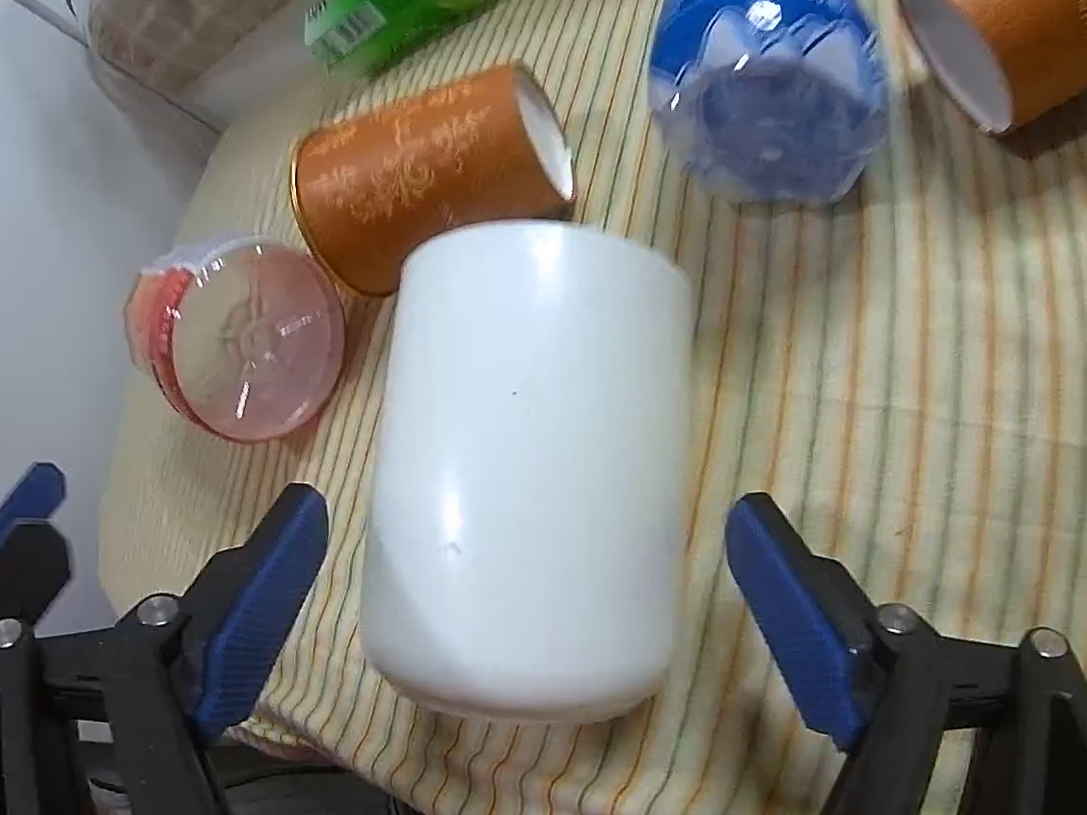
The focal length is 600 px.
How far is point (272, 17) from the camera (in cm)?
39.3
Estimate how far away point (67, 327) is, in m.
0.44
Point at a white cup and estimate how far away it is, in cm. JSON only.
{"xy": [526, 470], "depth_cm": 10.4}
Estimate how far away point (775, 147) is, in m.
0.14
